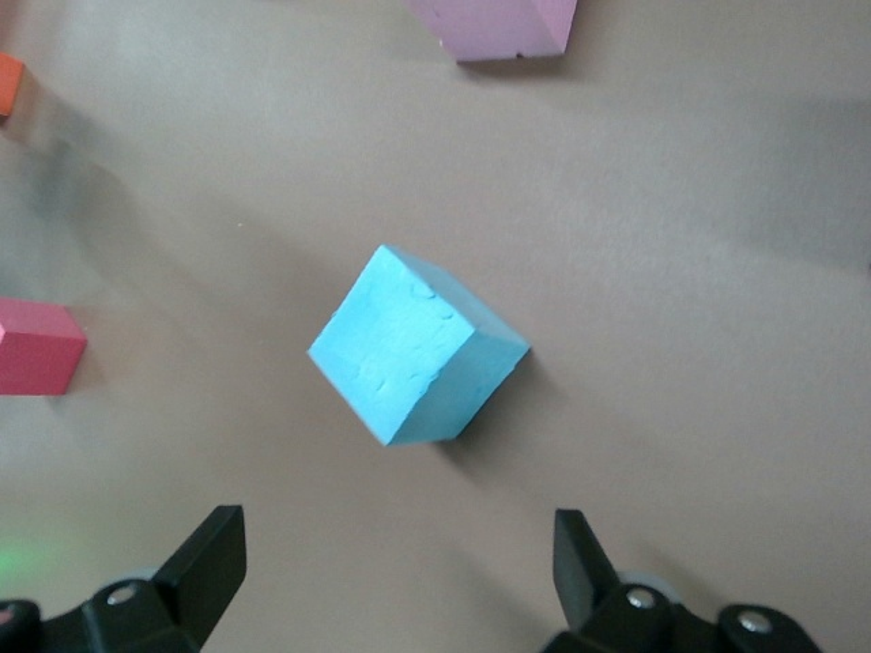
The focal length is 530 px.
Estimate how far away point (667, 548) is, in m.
0.210
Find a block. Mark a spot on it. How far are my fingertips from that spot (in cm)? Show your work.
Where the fingertips would meet: pixel (404, 520), depth ~ 16.4 cm
Block: pixel (413, 350), depth ~ 21.4 cm
Forward = object depth - fingertip depth = 21.4 - 16.4 = 5.0 cm
Right of the fingertips ~ 0.0 cm
Down from the fingertips ~ -5.1 cm
Straight-line distance = sqrt(forward**2 + right**2 + down**2) = sqrt(5.0**2 + 0.0**2 + (-5.1)**2) = 7.1 cm
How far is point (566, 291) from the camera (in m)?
0.245
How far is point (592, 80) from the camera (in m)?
0.250
